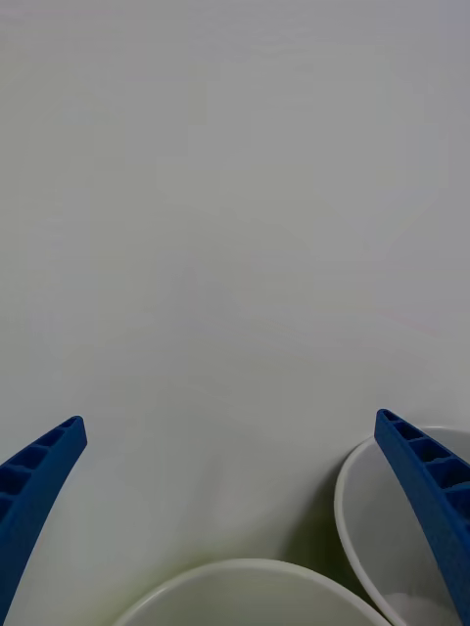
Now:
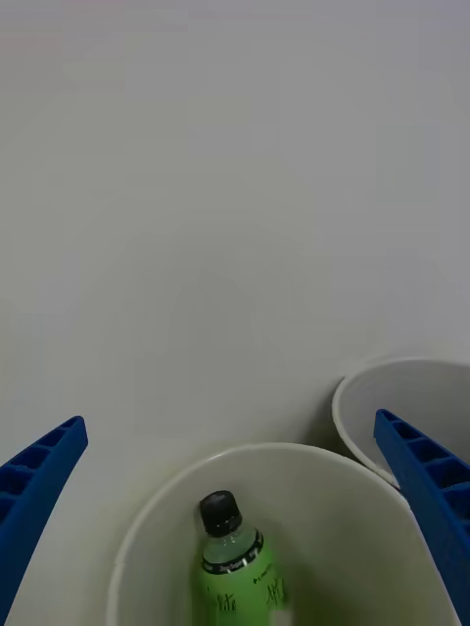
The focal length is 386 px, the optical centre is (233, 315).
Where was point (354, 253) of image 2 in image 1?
[374, 305]
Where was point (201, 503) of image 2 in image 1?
out of view
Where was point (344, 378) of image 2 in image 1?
[350, 449]
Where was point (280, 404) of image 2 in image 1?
[271, 491]
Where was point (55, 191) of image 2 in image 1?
out of view
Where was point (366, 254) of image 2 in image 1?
[388, 305]
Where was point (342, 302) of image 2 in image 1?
[354, 365]
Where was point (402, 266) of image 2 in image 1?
[429, 316]
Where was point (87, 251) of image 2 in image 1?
out of view
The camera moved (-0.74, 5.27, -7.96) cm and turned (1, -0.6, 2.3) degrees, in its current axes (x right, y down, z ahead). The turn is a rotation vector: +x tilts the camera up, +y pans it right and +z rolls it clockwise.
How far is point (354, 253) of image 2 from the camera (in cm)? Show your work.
Same point in image 1: (374, 305)
Lens distortion: small
Corrected for the turn = (374, 305) rotated by (-1, 0.6, -2.3) degrees = (378, 306)
Parallax in y = 306 - 253 = 53 px
Pixels from centre = 306 - 315 = -9 px
Depth = (focal length × move down - pixels from centre × move ahead) / parallax = (386 × 5.27 - (-9) × (-7.96)) / 53 = (2034.22 - 71.64) / 53 = 1962.58 / 53 = 37.0 cm
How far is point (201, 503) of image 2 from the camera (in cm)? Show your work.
Same point in image 1: out of view, so can't triangulate
Depth by eye ≈ 31.8 cm
